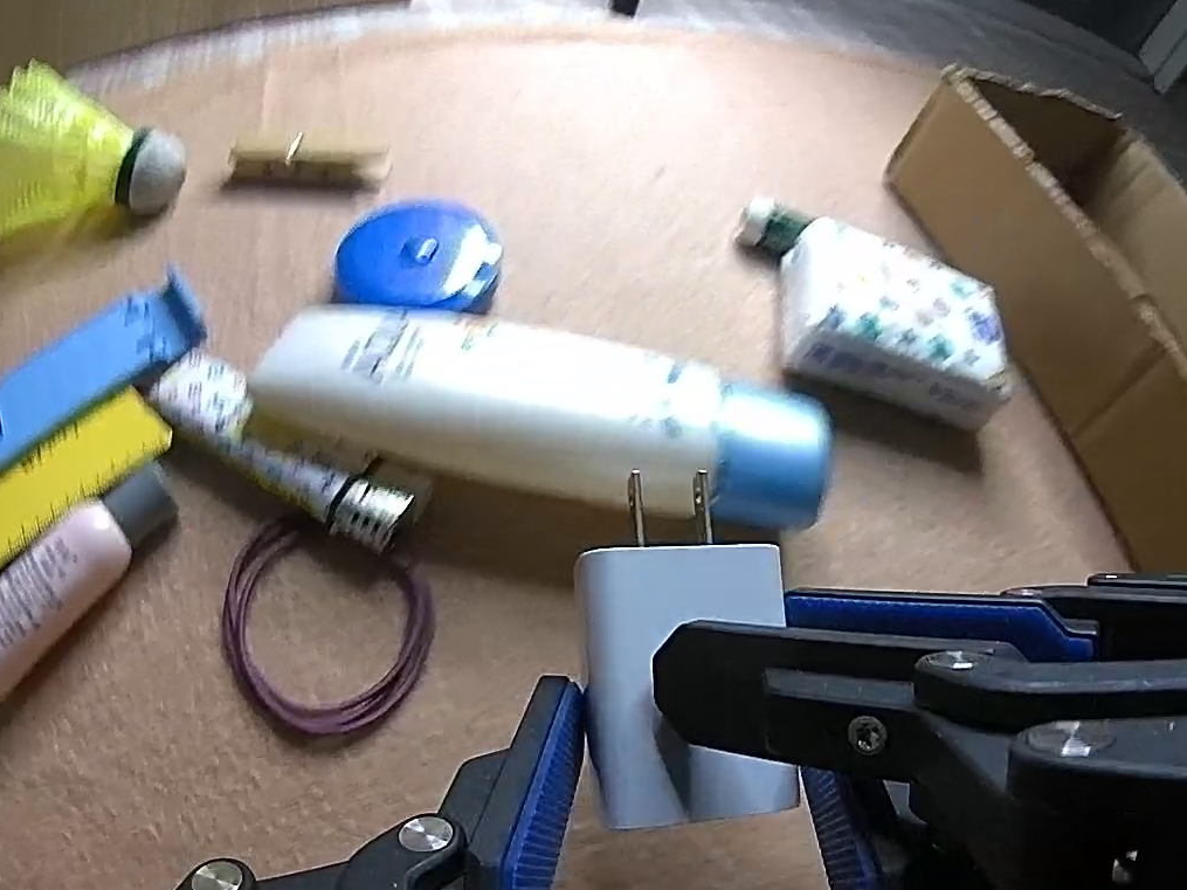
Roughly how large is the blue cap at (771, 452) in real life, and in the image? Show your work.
Physical size ≈ 3.5 cm
Edges: (757, 525), (783, 392)
Size in pixels = √((783 − 757)² + (525 − 392)²) = 136 px
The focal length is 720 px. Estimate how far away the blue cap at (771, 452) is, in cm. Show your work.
Distance from the camera = focal length × physical size / size in pixels = 720 × 3.5 / 136 = 18.5 cm
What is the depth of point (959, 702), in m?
0.067
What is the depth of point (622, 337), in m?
0.213
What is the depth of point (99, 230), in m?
0.172
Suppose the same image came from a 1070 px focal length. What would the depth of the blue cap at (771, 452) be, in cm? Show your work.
Distance from the camera = focal length × physical size / size in pixels = 1070 × 3.5 / 136 = 27.5 cm
